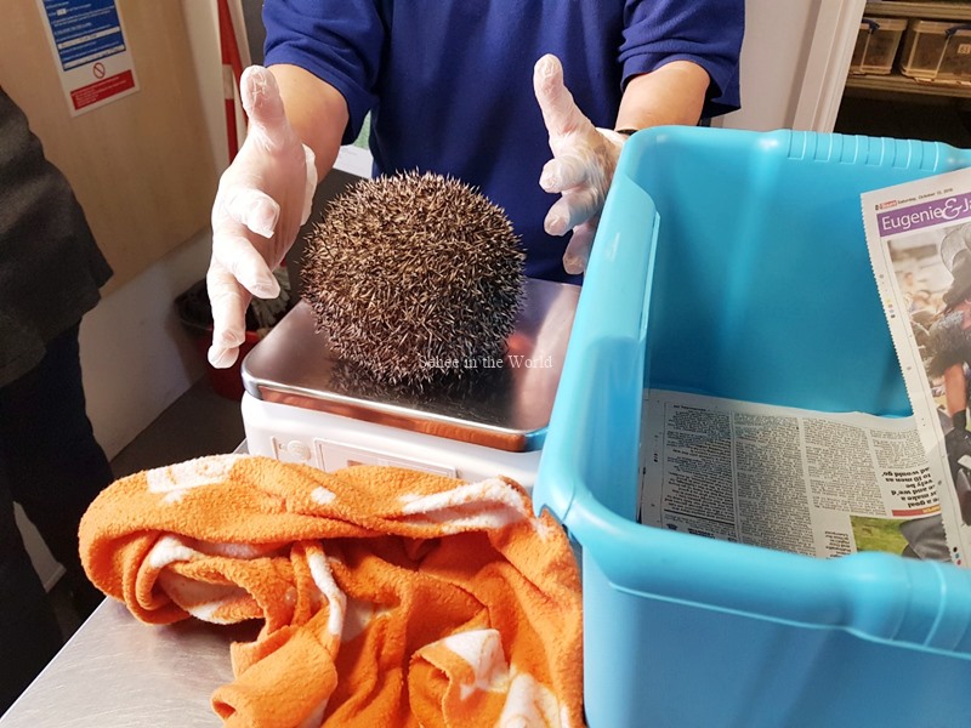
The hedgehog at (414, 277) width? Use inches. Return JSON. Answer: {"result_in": 6.3}
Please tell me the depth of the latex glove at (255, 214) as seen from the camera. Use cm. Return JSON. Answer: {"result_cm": 83.7}
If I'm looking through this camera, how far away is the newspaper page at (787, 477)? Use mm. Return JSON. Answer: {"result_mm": 910}
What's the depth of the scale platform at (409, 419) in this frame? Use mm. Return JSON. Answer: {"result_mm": 831}
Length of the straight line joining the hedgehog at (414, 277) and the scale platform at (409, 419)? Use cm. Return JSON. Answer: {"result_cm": 10.7}
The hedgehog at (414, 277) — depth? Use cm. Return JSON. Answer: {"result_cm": 79.5}
